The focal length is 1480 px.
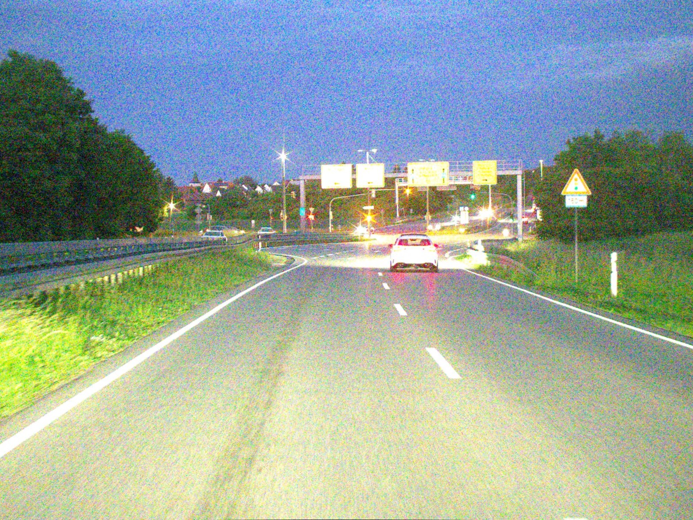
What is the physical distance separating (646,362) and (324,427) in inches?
286

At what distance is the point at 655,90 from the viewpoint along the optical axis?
4143 cm

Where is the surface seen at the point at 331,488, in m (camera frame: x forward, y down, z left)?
(8.99, 1.37, 0.09)

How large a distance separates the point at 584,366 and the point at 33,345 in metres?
6.34

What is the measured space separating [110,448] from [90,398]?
3.19 metres

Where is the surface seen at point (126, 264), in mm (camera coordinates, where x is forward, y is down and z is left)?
(31432, 104, 4666)

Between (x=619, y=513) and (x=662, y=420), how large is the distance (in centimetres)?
418

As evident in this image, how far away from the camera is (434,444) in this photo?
10.8 m

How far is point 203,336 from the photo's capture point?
21.3 m

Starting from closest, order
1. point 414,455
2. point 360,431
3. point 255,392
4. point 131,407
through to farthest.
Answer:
point 414,455, point 360,431, point 131,407, point 255,392

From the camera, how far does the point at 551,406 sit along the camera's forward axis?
43.3ft

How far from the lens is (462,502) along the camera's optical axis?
845cm

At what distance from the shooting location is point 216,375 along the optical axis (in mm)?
15562

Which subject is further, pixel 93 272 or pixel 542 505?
pixel 93 272

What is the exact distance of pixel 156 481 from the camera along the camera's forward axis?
30.0ft

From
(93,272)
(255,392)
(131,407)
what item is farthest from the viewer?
(93,272)

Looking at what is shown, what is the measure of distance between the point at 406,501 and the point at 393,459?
5.45 ft

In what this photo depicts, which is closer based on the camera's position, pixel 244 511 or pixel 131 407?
pixel 244 511

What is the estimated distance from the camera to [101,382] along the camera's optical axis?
48.5 ft

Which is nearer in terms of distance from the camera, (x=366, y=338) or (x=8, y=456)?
(x=8, y=456)

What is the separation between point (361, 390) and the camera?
47.2 ft

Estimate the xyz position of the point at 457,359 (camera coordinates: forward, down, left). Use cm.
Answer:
(1776, 118, -133)

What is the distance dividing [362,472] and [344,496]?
2.96 feet
